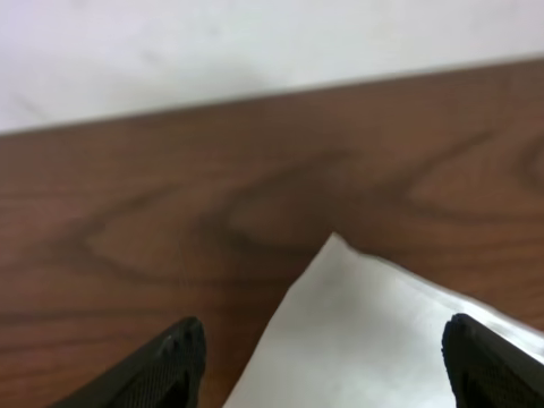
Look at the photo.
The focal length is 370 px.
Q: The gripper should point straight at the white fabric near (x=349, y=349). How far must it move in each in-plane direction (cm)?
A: Right: 1.2 cm and down: 7.6 cm.
